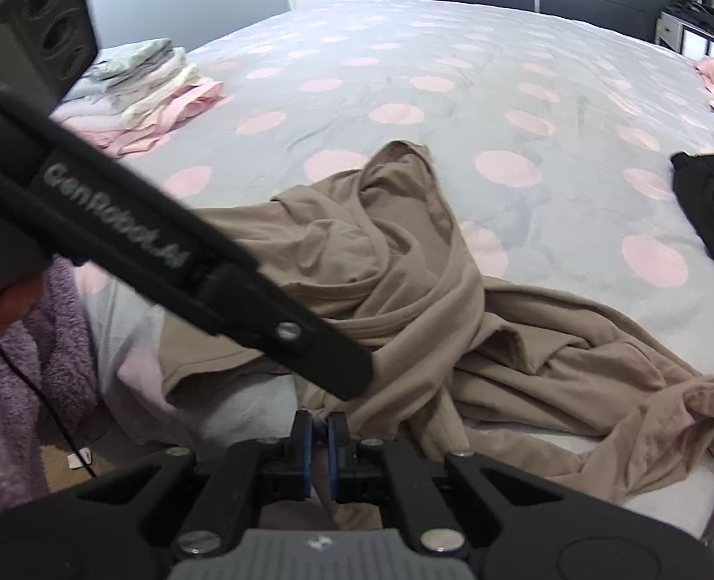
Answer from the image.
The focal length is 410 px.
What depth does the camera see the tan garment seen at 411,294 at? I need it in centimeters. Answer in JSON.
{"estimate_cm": 22.5}
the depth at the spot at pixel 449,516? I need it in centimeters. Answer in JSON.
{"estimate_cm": 6.2}
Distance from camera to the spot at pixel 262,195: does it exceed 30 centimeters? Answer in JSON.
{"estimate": true}
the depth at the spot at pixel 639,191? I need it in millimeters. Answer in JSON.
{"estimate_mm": 378}
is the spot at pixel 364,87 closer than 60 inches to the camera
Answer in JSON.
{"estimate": true}
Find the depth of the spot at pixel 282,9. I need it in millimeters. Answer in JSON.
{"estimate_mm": 2434}
